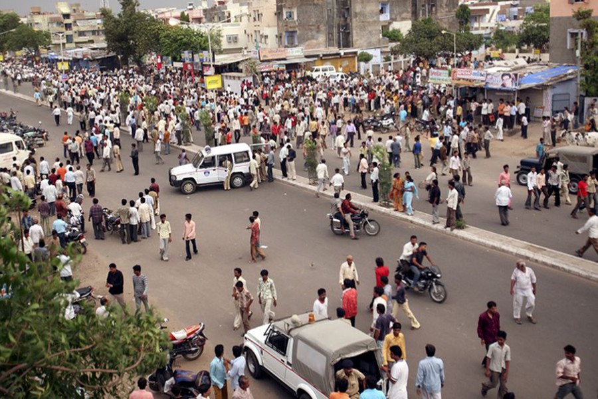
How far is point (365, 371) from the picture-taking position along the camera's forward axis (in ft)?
32.8

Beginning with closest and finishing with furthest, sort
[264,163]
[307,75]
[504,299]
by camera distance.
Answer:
[504,299]
[264,163]
[307,75]

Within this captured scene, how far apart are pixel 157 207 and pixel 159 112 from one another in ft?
52.5

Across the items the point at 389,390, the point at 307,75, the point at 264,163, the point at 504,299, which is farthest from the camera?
the point at 307,75

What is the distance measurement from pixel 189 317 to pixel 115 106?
2644 cm

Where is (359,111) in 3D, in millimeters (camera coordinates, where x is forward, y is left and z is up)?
(40000, -3456, 5004)

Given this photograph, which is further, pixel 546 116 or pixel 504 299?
pixel 546 116

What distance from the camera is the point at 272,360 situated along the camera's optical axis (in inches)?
439

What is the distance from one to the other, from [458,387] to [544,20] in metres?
72.5

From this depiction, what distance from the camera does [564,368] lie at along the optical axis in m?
9.81

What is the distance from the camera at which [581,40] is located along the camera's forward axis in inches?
1256

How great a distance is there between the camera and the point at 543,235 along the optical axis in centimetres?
1806

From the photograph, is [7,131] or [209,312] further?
[7,131]

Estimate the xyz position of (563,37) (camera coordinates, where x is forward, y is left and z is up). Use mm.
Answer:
(34969, -13124, 8039)

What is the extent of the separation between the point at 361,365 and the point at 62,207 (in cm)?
1266

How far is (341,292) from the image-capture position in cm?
1523

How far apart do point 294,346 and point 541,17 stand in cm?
7438

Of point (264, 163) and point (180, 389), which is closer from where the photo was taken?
point (180, 389)

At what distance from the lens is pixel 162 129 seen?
31.2 m

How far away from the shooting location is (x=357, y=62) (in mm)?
65812

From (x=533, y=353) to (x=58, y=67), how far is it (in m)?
73.1

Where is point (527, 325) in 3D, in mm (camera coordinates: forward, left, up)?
(13109, -4264, -2346)

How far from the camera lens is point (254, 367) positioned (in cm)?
1170
